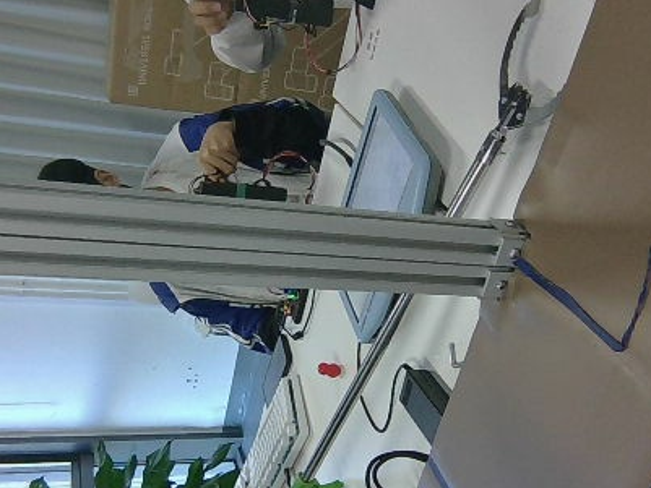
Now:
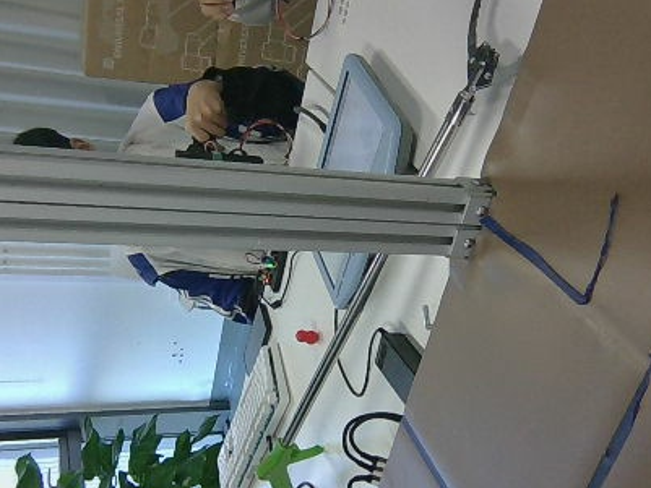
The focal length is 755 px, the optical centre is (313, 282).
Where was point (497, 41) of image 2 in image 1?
[529, 82]
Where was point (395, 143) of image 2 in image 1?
[423, 179]
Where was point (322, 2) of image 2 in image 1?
[350, 37]
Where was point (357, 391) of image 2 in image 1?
[380, 427]
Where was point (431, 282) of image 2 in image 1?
[457, 320]
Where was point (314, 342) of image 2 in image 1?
[335, 376]
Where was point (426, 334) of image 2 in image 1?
[453, 373]
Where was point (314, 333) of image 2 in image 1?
[336, 366]
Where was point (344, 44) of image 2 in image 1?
[373, 80]
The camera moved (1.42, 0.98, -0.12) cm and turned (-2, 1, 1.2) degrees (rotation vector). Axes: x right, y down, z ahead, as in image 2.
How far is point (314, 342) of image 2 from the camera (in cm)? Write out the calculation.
In image 1: (335, 376)
Lens distortion: small
Without the rotation = (335, 376) rotated by (2, -1, -1.2) degrees = (323, 349)
Parallax in x = 323 − 314 = 9 px, too small to triangulate
Depth by eye ≈ 118.8 cm
